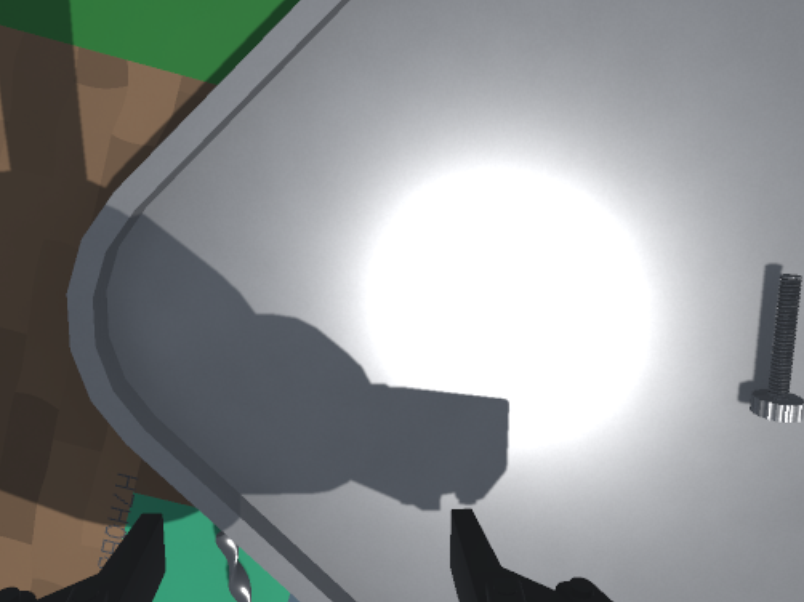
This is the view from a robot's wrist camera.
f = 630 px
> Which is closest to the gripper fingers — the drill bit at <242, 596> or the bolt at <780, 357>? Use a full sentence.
For the drill bit at <242, 596> versus the bolt at <780, 357>, the item nearer the tool tip is the drill bit.
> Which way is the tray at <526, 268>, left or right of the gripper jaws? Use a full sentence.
To reach the tray at <526, 268>, the hand has to go right.
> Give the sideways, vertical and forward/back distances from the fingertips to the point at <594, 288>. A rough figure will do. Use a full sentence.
From the current fingertip position, the point at <594, 288> is reached by moving 75 millimetres to the right, 60 millimetres up and 19 millimetres forward.
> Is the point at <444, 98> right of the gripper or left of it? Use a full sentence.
To grasp the point at <444, 98>, the jaws have to slide right.
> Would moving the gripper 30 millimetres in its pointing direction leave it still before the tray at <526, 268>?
no
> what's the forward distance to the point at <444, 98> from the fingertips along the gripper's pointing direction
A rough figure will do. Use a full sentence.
The remaining forward travel before the fingers are even with the point at <444, 98> is 19 millimetres.
